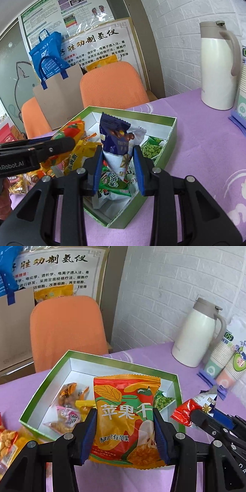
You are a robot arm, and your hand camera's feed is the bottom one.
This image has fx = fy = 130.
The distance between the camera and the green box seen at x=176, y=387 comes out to 27.8 cm.
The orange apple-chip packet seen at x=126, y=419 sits 9.9 cm from the camera.
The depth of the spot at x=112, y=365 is 31.1 cm.
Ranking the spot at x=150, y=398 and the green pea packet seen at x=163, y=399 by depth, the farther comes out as the green pea packet seen at x=163, y=399.
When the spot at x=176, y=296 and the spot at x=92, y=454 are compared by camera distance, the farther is the spot at x=176, y=296.
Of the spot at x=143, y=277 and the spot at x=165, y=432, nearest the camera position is the spot at x=165, y=432.
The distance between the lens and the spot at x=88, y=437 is 8.0 cm.
